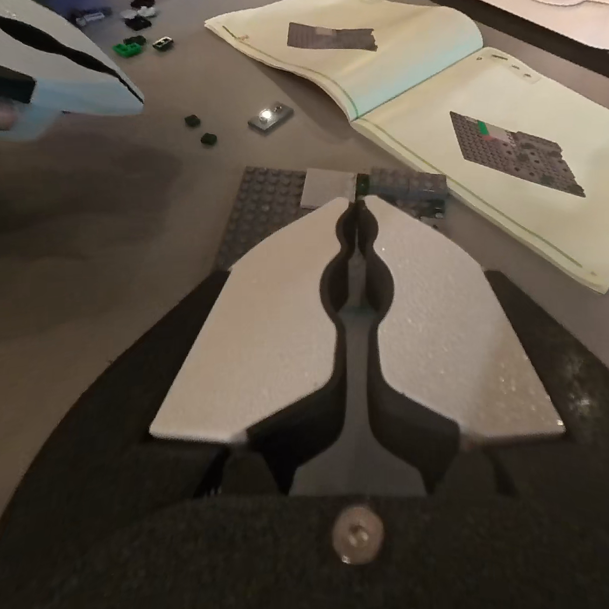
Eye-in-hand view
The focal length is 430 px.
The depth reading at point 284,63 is 0.325 m.
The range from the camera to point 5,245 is 0.254 m.
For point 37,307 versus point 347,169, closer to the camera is point 37,307.
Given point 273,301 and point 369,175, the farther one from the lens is point 369,175.
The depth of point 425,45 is 0.323 m.
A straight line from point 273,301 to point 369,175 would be 0.192 m long.
